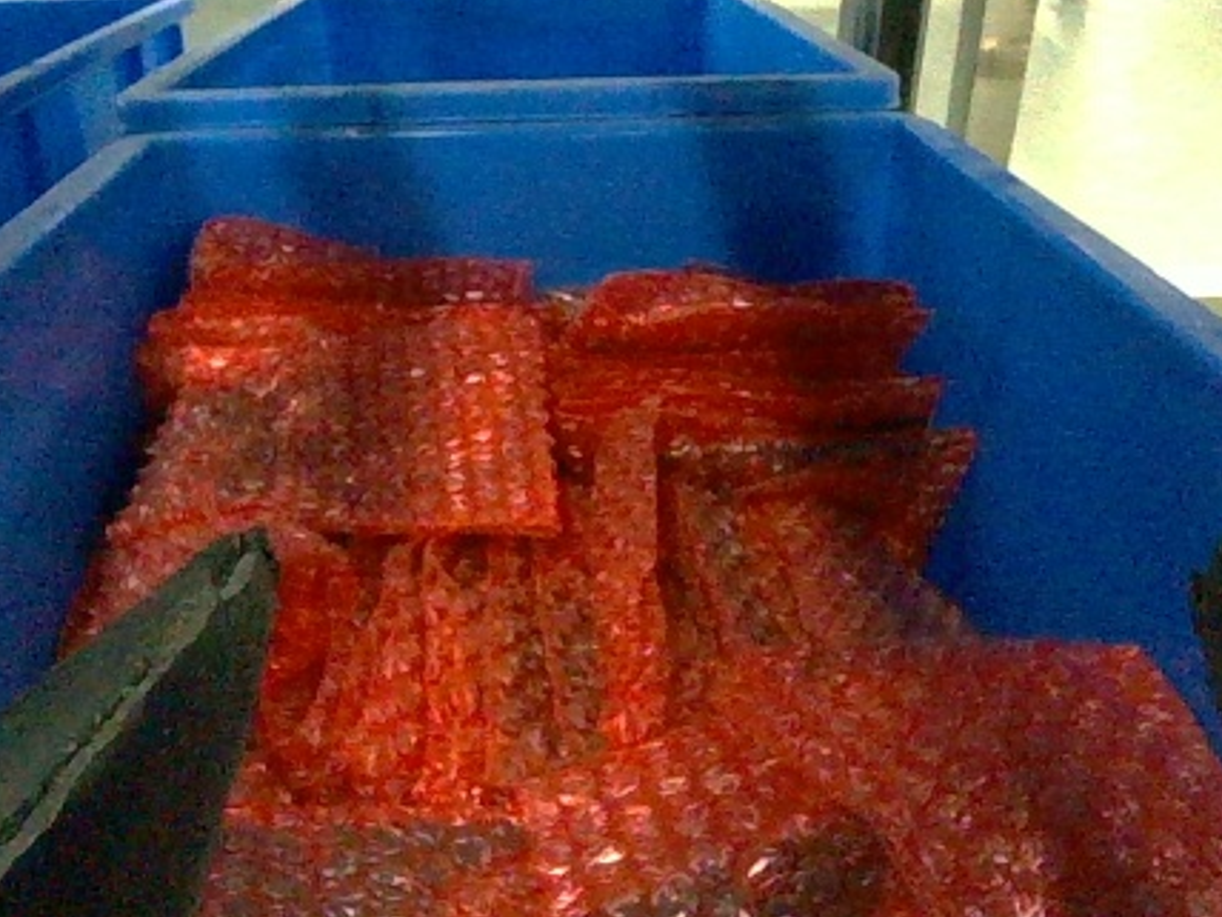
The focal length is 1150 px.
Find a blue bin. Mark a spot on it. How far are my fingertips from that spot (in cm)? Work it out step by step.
Where the fingertips would meet: pixel (727, 562), depth ~ 10.1 cm
Blue bin: pixel (652, 49), depth ~ 96.6 cm
Ahead = object depth - fingertip depth = 96.6 - 10.1 = 86.5 cm
Right of the fingertips ~ 1.4 cm
Down from the fingertips ~ -23.7 cm
Distance = sqrt(ahead**2 + right**2 + down**2) = sqrt(86.5**2 + 1.4**2 + (-23.7)**2) = 89.7 cm
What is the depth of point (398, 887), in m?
0.23
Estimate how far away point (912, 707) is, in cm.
25.6
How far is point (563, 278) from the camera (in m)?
0.53
